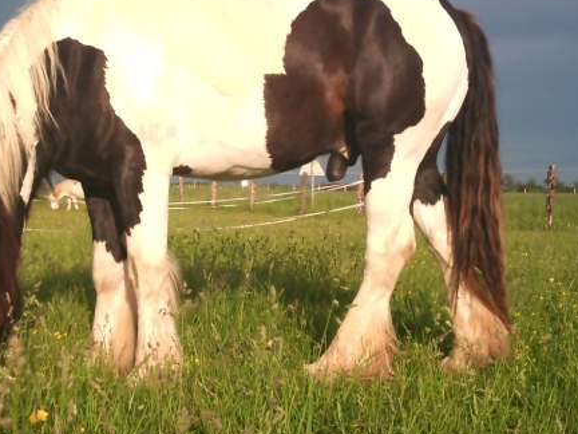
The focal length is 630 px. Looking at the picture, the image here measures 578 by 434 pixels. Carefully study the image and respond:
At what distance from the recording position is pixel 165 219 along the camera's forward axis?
144 inches

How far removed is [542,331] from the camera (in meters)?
4.67

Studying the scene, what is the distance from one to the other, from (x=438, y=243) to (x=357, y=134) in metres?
0.97

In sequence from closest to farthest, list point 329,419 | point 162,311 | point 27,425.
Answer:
point 27,425 → point 329,419 → point 162,311

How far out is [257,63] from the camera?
12.7 ft

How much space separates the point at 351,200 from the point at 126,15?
88.1 ft

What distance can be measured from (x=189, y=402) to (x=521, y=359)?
2144mm

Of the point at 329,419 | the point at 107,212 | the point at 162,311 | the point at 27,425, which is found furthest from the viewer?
the point at 107,212

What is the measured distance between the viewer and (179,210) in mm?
23230

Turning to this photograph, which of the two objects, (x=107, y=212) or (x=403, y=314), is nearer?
(x=107, y=212)

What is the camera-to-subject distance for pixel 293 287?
5.81 meters

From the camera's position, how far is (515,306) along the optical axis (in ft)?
18.1

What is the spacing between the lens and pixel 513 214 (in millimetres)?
19549

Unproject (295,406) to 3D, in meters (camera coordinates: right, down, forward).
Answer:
(0.02, 0.85, 2.87)

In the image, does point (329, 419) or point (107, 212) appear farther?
point (107, 212)

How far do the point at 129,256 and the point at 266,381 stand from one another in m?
1.29

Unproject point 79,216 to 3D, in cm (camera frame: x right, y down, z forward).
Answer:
(-648, -3, 1901)

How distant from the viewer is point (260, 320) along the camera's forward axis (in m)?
4.43

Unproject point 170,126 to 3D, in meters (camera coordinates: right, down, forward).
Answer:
(-0.70, -0.53, 3.69)

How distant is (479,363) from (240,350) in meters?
1.43

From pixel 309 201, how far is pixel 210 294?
74.3 feet

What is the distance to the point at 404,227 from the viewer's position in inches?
159

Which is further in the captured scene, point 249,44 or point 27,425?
point 249,44
